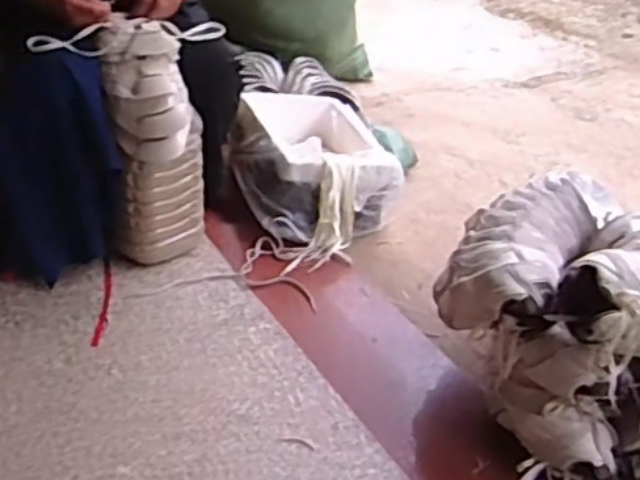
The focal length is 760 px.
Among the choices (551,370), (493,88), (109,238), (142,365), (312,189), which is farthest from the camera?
(493,88)

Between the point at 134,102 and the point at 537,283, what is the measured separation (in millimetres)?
709

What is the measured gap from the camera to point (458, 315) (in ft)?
3.809

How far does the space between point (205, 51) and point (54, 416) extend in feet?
2.223

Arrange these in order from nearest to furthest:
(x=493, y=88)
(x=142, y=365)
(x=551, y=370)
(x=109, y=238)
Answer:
(x=551, y=370) < (x=142, y=365) < (x=109, y=238) < (x=493, y=88)

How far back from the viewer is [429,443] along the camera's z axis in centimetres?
115.3

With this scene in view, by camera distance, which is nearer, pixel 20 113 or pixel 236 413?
pixel 236 413

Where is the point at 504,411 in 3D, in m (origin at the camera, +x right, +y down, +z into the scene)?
(0.284, 0.263, 1.168)

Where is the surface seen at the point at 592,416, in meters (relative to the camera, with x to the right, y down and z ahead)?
(0.399, 0.259, 1.108)

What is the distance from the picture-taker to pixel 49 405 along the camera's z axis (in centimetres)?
118.6

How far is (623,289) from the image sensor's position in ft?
3.236

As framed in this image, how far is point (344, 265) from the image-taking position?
1547mm

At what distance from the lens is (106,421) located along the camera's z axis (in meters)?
1.163

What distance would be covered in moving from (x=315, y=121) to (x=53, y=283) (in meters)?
0.704

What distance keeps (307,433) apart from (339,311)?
0.954ft

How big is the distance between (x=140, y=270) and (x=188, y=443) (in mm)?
437

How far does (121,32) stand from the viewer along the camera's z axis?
129.9 cm

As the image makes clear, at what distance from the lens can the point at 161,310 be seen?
138.2 centimetres

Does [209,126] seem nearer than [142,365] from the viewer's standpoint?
No

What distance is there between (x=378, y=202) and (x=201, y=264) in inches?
15.57

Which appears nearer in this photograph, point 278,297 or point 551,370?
point 551,370

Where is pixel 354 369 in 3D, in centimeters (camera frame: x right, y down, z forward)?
(6.1, 22.6, 133.3)

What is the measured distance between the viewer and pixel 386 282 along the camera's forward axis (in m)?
1.532
